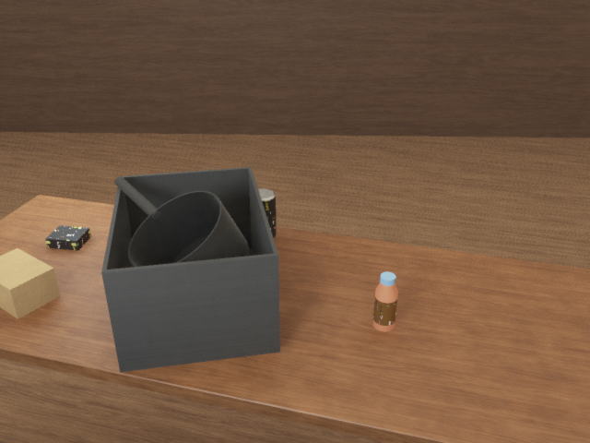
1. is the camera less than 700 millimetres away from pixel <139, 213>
No
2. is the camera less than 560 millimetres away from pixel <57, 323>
No
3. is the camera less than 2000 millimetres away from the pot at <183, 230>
Yes
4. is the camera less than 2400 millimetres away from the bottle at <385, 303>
Yes
